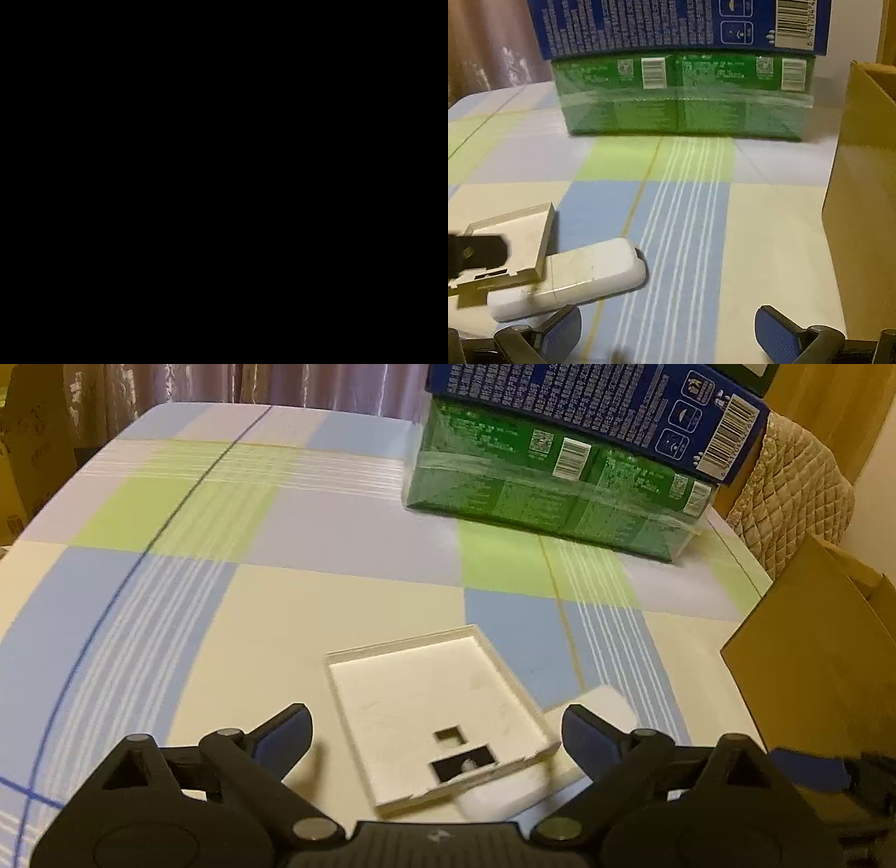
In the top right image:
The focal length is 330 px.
How far back from the lens is the remote seen at (x=575, y=279)? [cm] Number only.
=> 20.4
Range to the table seen at (x=683, y=233)? [cm] Number only.
=> 24.9
Please determine how far apart point (x=544, y=209) and the remote seen at (x=575, y=279) are. [cm] Number only.
=> 9.3
Depth to point (x=738, y=142), please. [cm] Number only.
=> 34.2
Report the depth value at point (x=495, y=109). [cm] Number only.
=> 48.8
How far does point (x=621, y=102) lie from the point of view of this shot? [cm] Number only.
=> 33.9
